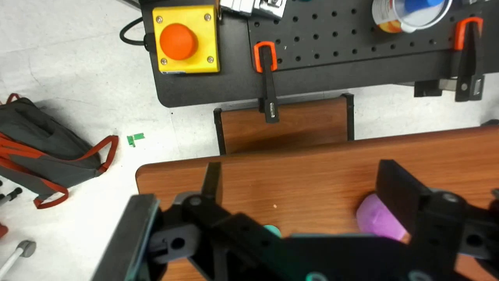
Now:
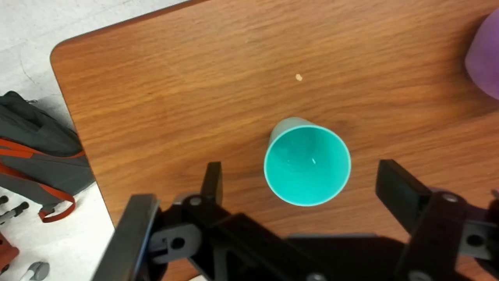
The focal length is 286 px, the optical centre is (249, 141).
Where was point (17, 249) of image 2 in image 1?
[6, 228]
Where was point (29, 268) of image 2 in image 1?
[18, 246]
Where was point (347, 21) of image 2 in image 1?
[302, 183]
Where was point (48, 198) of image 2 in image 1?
[45, 189]
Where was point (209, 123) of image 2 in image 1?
hidden
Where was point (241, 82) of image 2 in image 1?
[242, 204]
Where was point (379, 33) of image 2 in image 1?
[317, 191]
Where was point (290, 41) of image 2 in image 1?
[272, 188]
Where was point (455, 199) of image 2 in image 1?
on the gripper
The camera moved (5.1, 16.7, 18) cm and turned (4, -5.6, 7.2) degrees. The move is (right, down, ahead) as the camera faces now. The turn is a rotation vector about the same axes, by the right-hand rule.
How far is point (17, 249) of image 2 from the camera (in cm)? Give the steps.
In image 1: (6, 228)
Lens distortion: small
Corrected for the turn = (6, 228) rotated by (-4, 5.6, -7.2) degrees = (58, 270)
Disparity in x = 58 − 17 = 41 px
Pixels from centre = 58 − 249 = -191 px
Depth = (focal length × move right − pixels from centre × move ahead) ÷ disparity = (286 × 5.1 − (-191) × 18) ÷ 41 = (1458.6 − (-3438)) ÷ 41 = 4896.6 ÷ 41 = 119.4 cm
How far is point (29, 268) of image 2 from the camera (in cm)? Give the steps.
In image 1: (18, 246)
Lens distortion: small
Corrected for the turn = (18, 246) rotated by (-4, 5.6, -7.2) degrees = (70, 287)
Disparity in x = 70 − 29 = 41 px
Pixels from centre = 70 − 249 = -179 px
Depth = (focal length × move right − pixels from centre × move ahead) ÷ disparity = (286 × 5.1 − (-179) × 18) ÷ 41 = (1458.6 − (-3222)) ÷ 41 = 4680.6 ÷ 41 = 114.2 cm
